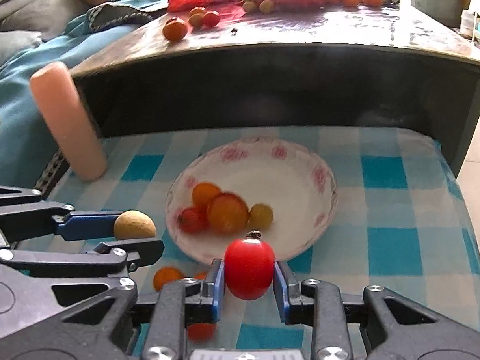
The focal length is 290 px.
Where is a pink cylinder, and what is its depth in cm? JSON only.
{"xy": [54, 92], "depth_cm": 30.6}
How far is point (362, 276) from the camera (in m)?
0.255
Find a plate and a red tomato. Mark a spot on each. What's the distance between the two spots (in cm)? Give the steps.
Plate: at (274, 172), depth ≈ 35.2 cm
Red tomato: at (249, 259), depth ≈ 13.7 cm
Offset in the image plane ≈ 7.0 cm
Depth offset = 35.2 − 13.7 = 21.5 cm
Total distance = √(offset in the image plane² + depth offset²) = √(7.0² + 21.5²) = 22.6 cm
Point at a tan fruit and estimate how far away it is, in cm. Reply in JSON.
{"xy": [131, 223], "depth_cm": 18.3}
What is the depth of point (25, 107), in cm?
35.4
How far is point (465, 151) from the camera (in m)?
0.358
